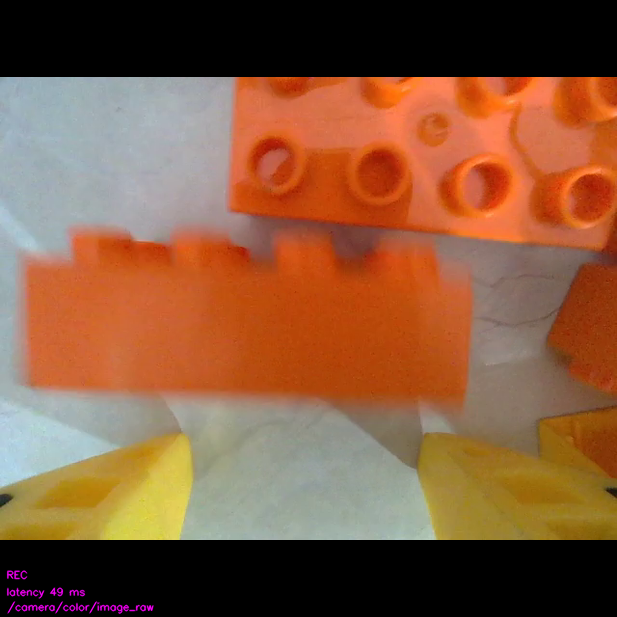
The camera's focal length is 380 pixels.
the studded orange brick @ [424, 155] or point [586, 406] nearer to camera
The studded orange brick @ [424, 155]
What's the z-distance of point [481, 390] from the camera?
8.8 centimeters
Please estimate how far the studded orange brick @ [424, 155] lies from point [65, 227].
7.5 centimeters
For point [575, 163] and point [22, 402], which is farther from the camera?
Point [22, 402]
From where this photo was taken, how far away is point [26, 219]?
8.2 centimeters
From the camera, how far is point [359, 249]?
8.1 centimeters
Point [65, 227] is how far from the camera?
8.2 centimeters
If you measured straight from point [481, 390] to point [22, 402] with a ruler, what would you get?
11.0 centimeters
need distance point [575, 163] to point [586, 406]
5.9 centimeters
